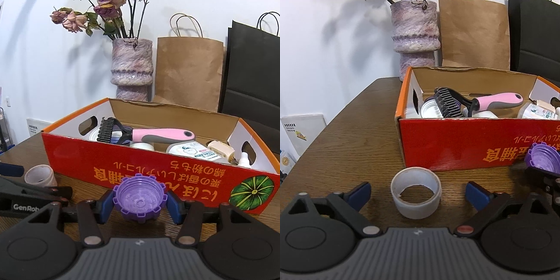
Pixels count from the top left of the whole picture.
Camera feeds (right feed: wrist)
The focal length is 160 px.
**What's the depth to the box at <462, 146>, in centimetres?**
15.4 centimetres

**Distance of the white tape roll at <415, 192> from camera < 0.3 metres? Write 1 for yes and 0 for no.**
1

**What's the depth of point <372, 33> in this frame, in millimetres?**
447 millimetres

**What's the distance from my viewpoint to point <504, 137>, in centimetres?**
14.7 centimetres

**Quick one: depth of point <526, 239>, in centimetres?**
4.3 centimetres

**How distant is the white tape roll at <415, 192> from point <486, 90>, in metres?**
0.300 metres

